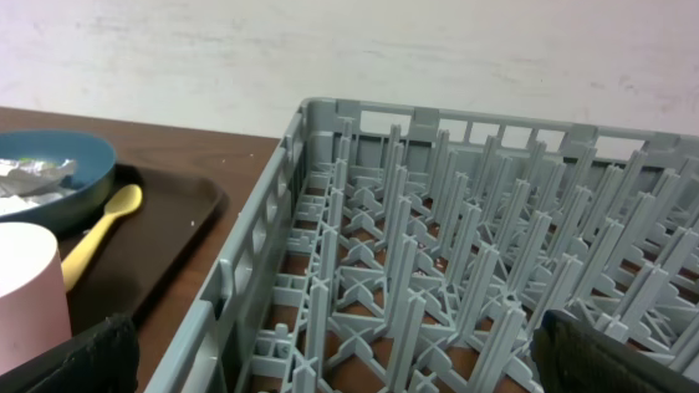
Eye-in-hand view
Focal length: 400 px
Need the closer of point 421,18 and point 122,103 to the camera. point 421,18
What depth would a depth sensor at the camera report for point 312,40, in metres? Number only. 0.56
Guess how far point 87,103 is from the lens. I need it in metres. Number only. 0.62
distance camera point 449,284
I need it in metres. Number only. 0.35
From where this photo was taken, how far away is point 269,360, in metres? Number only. 0.26
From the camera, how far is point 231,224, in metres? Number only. 0.42
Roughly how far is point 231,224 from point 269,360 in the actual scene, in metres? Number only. 0.19
